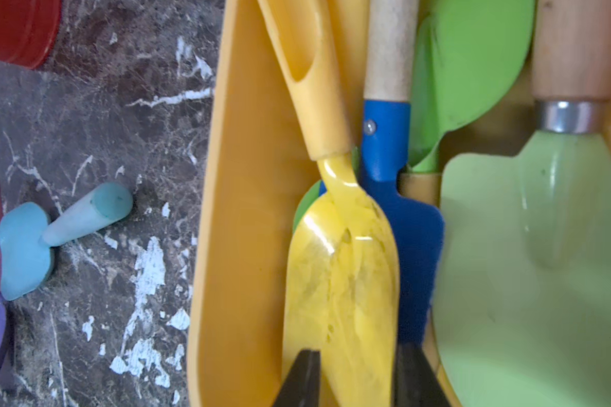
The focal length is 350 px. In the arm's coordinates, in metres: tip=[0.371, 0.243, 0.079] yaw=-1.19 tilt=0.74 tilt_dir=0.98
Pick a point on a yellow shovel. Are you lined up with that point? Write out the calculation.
Yellow shovel: at (343, 270)
Going straight down, the gripper lands at: (384, 343)
Error right in the picture ≈ -0.021 m
Error up in the picture ≈ 0.020 m
Picture right, in the arm's axes = (cos(yaw), sin(yaw)) = (cos(-1.19), sin(-1.19)) = (0.372, -0.928)
Picture up, in the arm's axes = (-sin(yaw), cos(yaw)) = (0.928, 0.372)
Move = error right · picture right + error up · picture up = -0.021 · (0.372, -0.928) + 0.020 · (0.928, 0.372) = (0.011, 0.027) m
Goal = tip + move = (0.371, 0.243) + (0.011, 0.027) = (0.382, 0.270) m
Length of the move = √(0.011² + 0.027²) = 0.029 m
Lined up (within 0.02 m)? 0.029 ≥ 0.02, so no
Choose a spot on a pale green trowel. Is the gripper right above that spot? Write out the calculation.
Pale green trowel: at (572, 306)
Going straight down, the gripper lands at: (384, 343)
Error right in the picture ≈ 0.055 m
Error up in the picture ≈ 0.014 m
Picture right, in the arm's axes = (cos(yaw), sin(yaw)) = (cos(-1.19), sin(-1.19)) = (0.372, -0.928)
Picture up, in the arm's axes = (-sin(yaw), cos(yaw)) = (0.928, 0.372)
Move = error right · picture right + error up · picture up = 0.055 · (0.372, -0.928) + 0.014 · (0.928, 0.372) = (0.033, -0.046) m
Goal = tip + move = (0.371, 0.243) + (0.033, -0.046) = (0.404, 0.197) m
Length of the move = √(0.033² + (-0.046)²) = 0.057 m
Lined up (within 0.02 m)? 0.057 ≥ 0.02, so no
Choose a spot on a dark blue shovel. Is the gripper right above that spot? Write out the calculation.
Dark blue shovel: at (417, 227)
Going straight down, the gripper lands at: (384, 343)
Error right in the picture ≈ 0.012 m
Error up in the picture ≈ 0.035 m
Picture right, in the arm's axes = (cos(yaw), sin(yaw)) = (cos(-1.19), sin(-1.19)) = (0.372, -0.928)
Picture up, in the arm's axes = (-sin(yaw), cos(yaw)) = (0.928, 0.372)
Move = error right · picture right + error up · picture up = 0.012 · (0.372, -0.928) + 0.035 · (0.928, 0.372) = (0.037, 0.002) m
Goal = tip + move = (0.371, 0.243) + (0.037, 0.002) = (0.408, 0.245) m
Length of the move = √(0.037² + 0.002²) = 0.037 m
Lined up (within 0.02 m)? 0.037 ≥ 0.02, so no
